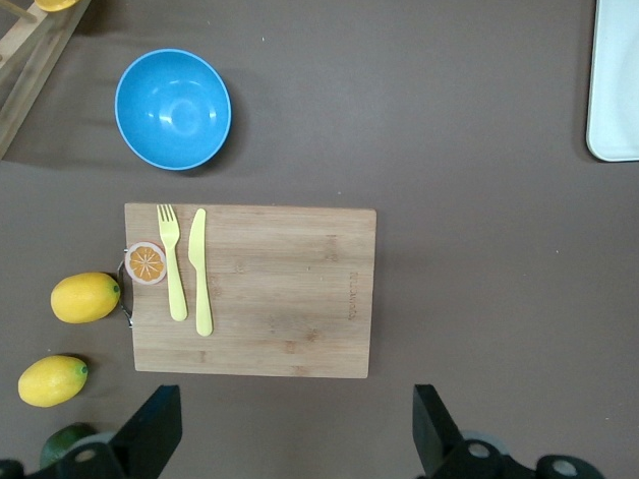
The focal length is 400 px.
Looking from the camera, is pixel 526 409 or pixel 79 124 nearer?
pixel 79 124

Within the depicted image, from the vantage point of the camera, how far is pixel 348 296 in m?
0.54

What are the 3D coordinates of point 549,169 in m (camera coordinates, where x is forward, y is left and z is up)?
(0.517, -0.305, 0.093)

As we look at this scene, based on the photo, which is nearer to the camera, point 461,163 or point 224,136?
point 224,136

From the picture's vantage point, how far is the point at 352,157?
0.52 metres

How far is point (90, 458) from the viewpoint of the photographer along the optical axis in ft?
0.33

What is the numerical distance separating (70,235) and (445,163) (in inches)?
20.39

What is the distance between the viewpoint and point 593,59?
19.35 inches

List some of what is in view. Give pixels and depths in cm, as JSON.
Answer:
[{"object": "yellow fork", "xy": [173, 261], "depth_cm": 52.7}, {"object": "blue bowl", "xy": [173, 107], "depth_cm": 50.0}, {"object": "orange slice", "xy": [147, 261], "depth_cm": 53.0}]

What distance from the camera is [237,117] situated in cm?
51.3

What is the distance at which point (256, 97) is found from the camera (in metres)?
0.51

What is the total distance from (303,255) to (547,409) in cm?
43.0

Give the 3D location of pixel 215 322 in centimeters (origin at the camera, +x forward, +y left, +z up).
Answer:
(54.8, 14.5, -11.6)

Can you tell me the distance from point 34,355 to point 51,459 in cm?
14.7

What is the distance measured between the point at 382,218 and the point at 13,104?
493 millimetres

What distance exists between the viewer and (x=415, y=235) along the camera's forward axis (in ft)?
1.75

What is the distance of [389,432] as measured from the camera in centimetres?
58.5

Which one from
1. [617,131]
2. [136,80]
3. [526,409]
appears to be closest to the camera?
[136,80]
